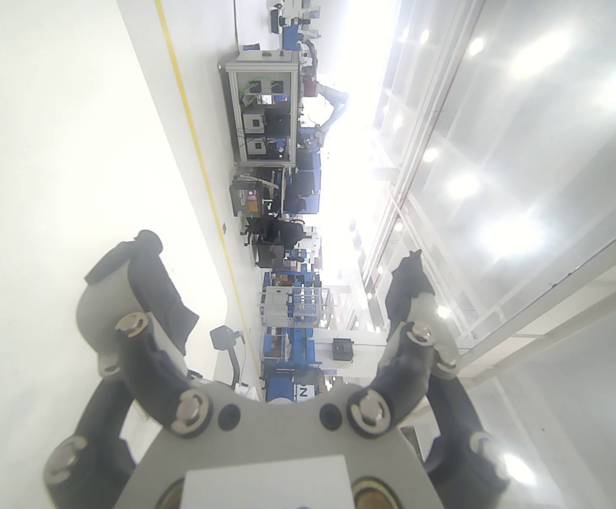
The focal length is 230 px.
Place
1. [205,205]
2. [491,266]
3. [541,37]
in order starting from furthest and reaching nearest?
1. [491,266]
2. [541,37]
3. [205,205]

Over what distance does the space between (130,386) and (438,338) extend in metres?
0.110

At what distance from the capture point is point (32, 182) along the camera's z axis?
204 mm

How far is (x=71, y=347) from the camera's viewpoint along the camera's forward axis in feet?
0.826

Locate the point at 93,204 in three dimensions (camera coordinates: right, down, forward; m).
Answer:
(-0.276, -0.064, 0.275)

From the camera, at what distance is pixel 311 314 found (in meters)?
6.035

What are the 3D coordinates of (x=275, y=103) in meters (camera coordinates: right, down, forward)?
(-0.422, -1.871, 2.840)

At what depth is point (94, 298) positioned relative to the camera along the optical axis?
8.3cm

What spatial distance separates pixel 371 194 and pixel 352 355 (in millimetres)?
4174

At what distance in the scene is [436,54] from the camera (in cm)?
492.7

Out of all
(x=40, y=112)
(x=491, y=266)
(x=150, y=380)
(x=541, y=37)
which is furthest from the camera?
(x=491, y=266)

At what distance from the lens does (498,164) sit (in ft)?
13.170

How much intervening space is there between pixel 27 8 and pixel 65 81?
57 mm

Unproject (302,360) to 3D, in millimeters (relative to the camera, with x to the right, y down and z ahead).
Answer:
(-168, 2492, 5622)

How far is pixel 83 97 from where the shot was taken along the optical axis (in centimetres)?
25.3

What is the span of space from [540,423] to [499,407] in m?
0.668

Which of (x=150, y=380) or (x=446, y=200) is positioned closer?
(x=150, y=380)

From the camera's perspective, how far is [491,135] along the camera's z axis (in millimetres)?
4120

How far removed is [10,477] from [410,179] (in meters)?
6.761

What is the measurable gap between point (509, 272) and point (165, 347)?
16.021 feet

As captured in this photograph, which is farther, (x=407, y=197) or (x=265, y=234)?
(x=407, y=197)

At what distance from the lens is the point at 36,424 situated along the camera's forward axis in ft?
0.708

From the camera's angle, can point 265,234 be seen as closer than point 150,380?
No
